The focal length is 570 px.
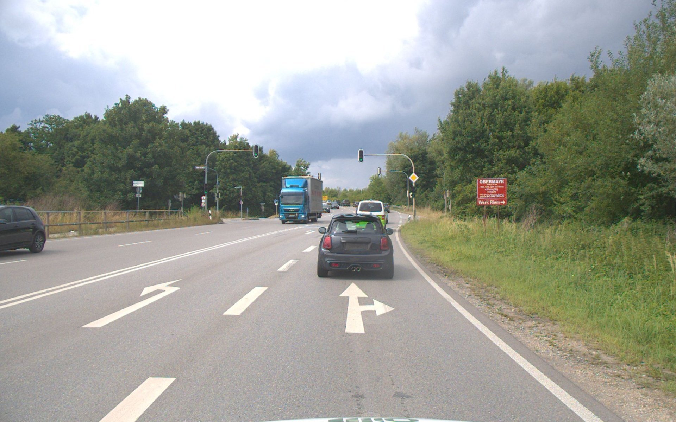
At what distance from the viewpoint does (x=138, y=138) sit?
5163 centimetres

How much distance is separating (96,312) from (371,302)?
422 centimetres

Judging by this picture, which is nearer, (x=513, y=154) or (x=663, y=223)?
(x=663, y=223)

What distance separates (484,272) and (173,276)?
7.17m

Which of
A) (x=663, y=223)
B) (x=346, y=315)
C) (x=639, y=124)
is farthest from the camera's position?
(x=663, y=223)

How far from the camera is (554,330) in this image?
747 cm

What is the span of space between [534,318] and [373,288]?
11.9 feet

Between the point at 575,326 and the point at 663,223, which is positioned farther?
the point at 663,223

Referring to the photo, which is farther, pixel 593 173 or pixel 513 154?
pixel 513 154

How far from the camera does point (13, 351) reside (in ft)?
19.6

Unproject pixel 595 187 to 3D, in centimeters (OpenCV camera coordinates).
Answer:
(830, -63, 1873)

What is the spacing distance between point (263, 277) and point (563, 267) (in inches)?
252

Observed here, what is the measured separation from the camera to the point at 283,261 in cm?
1624

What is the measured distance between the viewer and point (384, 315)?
27.2 ft

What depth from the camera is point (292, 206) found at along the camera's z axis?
162 ft

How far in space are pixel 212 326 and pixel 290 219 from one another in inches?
1662

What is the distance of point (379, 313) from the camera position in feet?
27.7

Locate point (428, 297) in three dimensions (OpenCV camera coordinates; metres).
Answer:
(1.51, 1.53, 10.12)

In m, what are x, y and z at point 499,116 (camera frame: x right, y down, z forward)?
(10.73, -5.98, 39.25)

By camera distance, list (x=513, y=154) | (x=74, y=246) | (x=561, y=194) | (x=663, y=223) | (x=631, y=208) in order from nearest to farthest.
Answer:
(x=663, y=223) < (x=631, y=208) < (x=74, y=246) < (x=561, y=194) < (x=513, y=154)

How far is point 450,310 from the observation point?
8864 millimetres

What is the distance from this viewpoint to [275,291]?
412 inches

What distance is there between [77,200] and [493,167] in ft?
97.9
